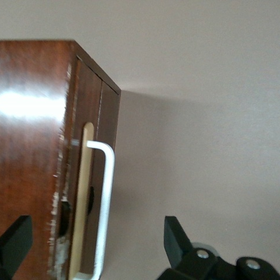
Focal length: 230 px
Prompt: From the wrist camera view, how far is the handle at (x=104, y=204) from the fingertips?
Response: Distance is 8.2 centimetres.

